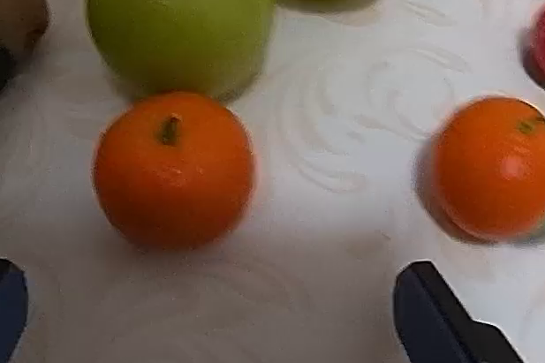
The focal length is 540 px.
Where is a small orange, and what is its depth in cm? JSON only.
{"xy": [174, 170], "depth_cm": 11.5}
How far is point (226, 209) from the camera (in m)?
0.12
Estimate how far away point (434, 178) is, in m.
0.12
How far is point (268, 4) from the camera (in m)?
0.14
